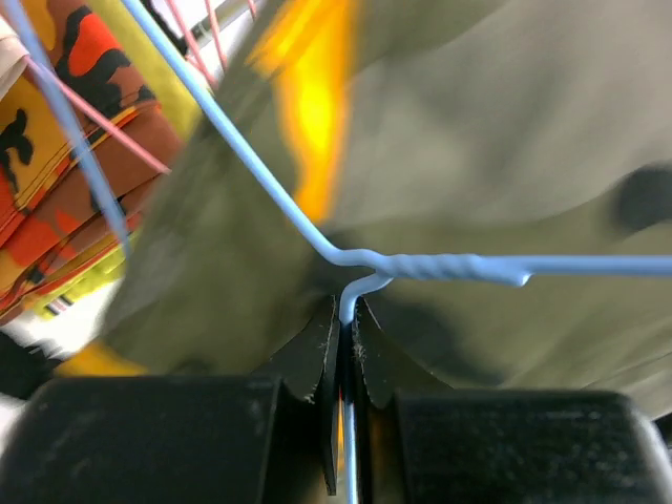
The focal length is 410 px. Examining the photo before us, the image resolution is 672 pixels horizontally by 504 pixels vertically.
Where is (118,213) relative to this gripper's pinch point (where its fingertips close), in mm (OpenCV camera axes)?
(-175, -50, 169)

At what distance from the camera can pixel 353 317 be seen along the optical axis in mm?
119

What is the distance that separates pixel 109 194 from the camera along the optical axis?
307mm

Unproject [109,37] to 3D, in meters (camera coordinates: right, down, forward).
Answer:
(-0.173, -0.161, 0.303)

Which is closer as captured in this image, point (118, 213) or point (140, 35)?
point (118, 213)

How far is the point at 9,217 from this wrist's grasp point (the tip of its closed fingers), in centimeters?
30.9

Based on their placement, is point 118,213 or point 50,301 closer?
point 118,213

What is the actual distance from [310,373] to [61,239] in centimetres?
32.6

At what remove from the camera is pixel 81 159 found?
0.304m

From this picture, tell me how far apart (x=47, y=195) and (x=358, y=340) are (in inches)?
12.57

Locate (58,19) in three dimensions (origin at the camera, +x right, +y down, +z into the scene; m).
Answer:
(-0.208, -0.171, 0.298)

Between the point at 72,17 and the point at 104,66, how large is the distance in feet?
0.139

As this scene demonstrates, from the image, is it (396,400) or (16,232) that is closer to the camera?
(396,400)

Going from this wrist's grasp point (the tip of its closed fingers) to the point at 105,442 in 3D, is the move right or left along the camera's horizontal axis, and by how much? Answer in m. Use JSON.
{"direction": "left", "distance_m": 0.019}

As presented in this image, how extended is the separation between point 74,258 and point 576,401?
407 millimetres

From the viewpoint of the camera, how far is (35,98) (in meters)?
0.311

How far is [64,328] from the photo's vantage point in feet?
1.476

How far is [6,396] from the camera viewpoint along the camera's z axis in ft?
1.202

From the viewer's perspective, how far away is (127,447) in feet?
0.102

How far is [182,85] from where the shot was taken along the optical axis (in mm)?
382

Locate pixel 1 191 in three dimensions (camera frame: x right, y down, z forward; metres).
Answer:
(-0.266, -0.048, 0.317)

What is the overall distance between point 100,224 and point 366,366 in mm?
311

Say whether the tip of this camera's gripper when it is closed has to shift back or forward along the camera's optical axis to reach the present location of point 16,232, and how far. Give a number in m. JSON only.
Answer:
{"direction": "forward", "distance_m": 0.170}

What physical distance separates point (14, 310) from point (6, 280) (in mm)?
73

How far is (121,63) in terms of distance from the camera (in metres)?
0.301

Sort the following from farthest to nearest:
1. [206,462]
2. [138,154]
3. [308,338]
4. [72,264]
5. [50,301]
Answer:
[50,301], [72,264], [138,154], [308,338], [206,462]

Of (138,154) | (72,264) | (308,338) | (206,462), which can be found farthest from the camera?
(72,264)
